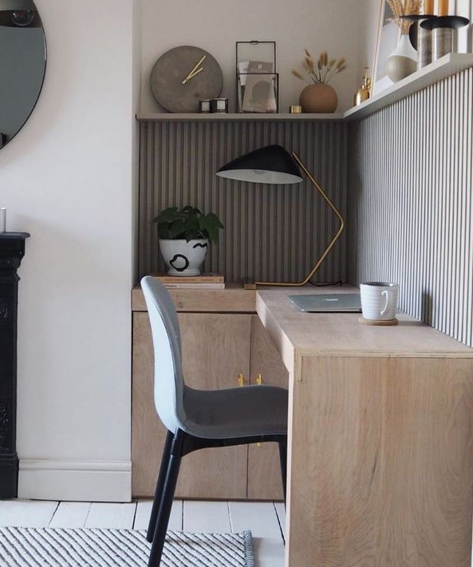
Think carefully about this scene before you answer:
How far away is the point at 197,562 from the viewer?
257cm

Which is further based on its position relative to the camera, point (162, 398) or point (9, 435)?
point (9, 435)

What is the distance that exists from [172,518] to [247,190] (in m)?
1.37

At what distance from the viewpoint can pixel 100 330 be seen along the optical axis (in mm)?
3071

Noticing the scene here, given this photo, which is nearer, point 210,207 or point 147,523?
point 147,523

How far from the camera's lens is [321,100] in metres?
3.26

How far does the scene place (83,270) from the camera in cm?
306

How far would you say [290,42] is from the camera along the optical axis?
11.2 ft

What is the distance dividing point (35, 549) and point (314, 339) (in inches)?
49.9

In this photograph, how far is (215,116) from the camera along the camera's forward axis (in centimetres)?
320

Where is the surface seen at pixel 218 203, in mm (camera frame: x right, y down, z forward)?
(-78, -341, 3431)

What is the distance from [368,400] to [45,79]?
184 cm

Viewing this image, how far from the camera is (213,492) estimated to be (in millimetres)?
3102

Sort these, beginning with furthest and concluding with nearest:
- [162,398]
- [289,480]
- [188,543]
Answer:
[188,543], [162,398], [289,480]

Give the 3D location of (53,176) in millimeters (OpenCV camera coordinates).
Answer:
(-692, -402, 3044)

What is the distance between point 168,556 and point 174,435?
585mm

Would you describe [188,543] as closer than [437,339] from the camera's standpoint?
No

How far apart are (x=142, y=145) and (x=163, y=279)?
25.5 inches

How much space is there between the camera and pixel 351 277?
3379 mm

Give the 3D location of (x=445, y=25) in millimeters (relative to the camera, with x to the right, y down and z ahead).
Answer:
(530, -653, 2035)

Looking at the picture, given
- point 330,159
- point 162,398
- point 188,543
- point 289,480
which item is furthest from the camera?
point 330,159

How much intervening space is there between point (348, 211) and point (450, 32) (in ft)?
4.64

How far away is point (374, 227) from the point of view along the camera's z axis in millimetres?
2961
